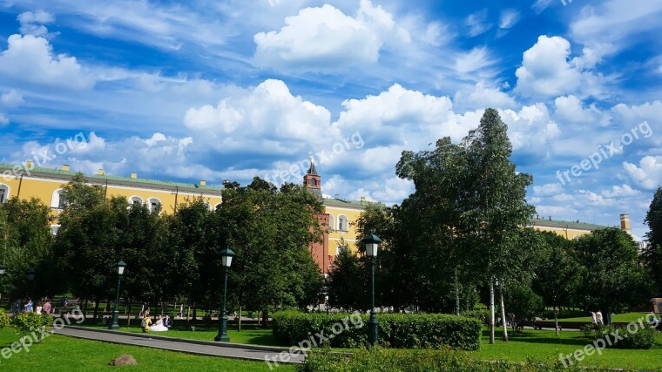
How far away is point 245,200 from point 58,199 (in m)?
43.9

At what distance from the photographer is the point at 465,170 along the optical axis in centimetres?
2385

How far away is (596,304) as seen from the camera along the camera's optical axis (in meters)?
25.4

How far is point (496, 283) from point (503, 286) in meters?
2.14

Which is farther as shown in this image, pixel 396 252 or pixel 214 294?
pixel 396 252

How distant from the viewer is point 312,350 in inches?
447

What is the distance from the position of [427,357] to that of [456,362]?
0.80 meters

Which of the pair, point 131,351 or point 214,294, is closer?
point 131,351

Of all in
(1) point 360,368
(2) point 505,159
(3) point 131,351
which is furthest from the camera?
(2) point 505,159

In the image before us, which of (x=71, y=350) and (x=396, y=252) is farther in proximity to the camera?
(x=396, y=252)

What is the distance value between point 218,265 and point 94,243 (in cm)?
912

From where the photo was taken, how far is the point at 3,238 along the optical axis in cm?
4338

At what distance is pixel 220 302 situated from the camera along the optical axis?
2602 centimetres

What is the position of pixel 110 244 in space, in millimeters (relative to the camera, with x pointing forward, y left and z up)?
(29779, 14075, -3725)

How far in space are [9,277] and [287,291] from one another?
20727 millimetres

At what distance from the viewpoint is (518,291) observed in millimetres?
28795

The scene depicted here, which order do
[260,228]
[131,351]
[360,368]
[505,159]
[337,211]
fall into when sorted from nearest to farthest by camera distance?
[360,368]
[131,351]
[505,159]
[260,228]
[337,211]

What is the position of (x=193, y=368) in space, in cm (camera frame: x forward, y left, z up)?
(1236, 363, -484)

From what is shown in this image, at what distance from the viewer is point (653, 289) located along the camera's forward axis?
26.2m

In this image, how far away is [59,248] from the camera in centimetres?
3193

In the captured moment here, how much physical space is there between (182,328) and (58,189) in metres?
47.6

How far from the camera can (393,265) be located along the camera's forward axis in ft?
104

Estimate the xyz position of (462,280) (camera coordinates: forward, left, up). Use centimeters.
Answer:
(2730, -775, -558)
